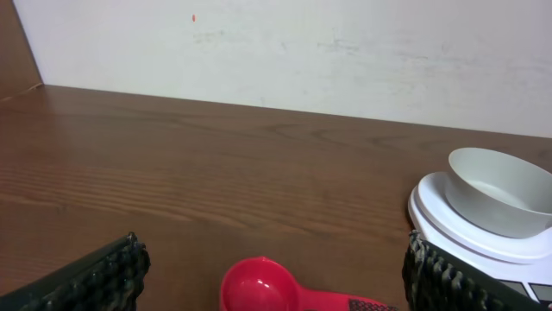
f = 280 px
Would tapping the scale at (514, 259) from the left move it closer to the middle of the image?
no
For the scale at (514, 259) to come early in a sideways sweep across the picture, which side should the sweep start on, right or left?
right
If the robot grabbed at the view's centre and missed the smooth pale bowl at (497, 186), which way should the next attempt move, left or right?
right
